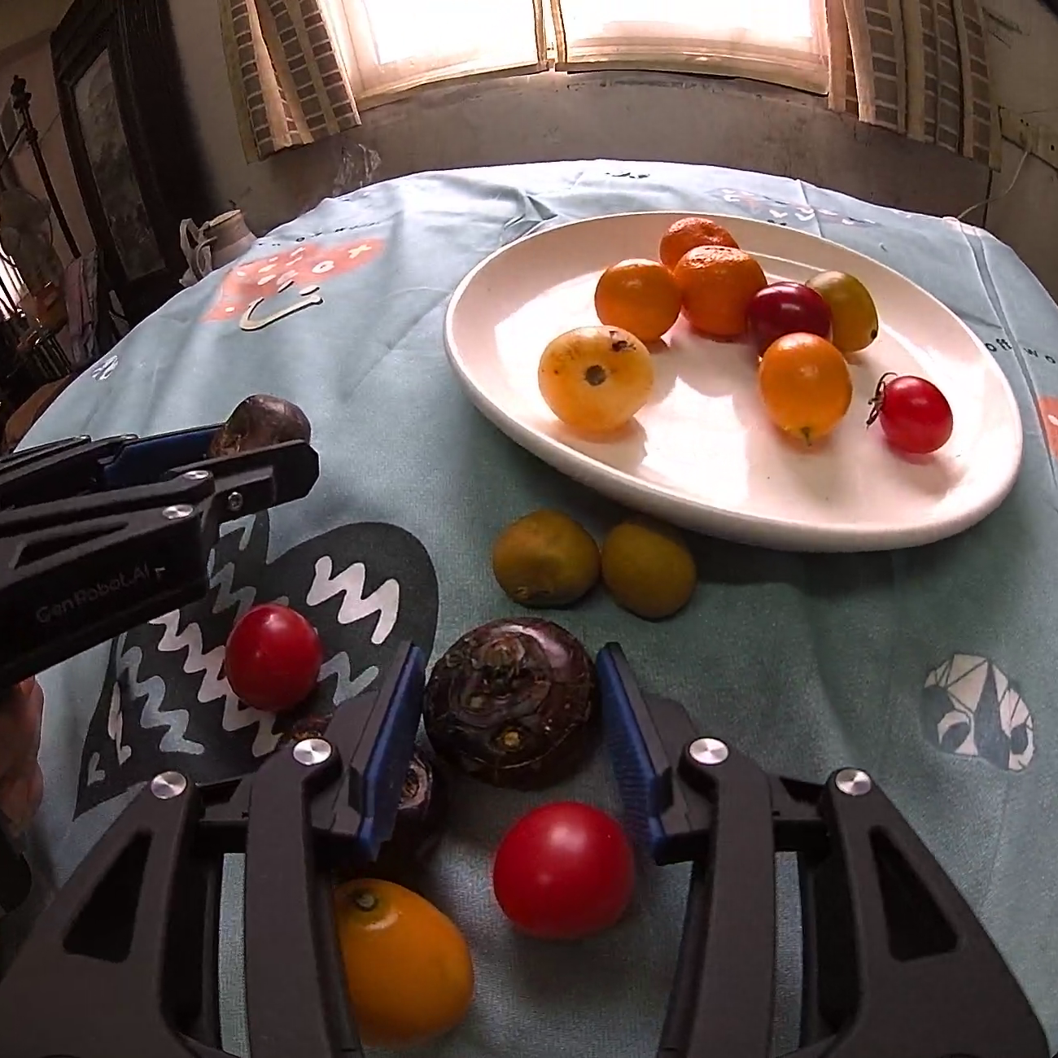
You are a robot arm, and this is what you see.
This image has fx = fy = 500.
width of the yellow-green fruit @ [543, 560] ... 2.7 cm
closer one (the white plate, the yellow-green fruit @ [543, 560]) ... the yellow-green fruit
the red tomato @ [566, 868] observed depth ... 7.7 cm
